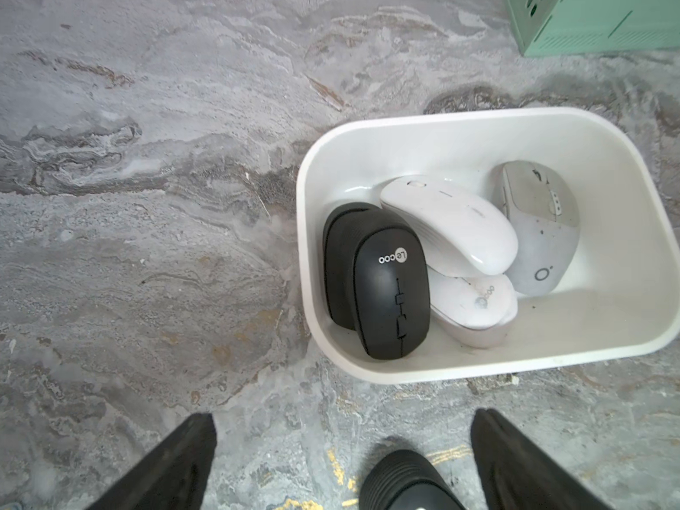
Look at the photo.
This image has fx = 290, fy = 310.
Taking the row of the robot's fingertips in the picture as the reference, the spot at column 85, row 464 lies below it.
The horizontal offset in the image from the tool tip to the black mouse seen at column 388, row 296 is 1.1 in to the right.
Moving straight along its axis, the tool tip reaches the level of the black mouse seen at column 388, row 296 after 3.6 in.
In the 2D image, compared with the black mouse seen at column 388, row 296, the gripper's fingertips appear lower.
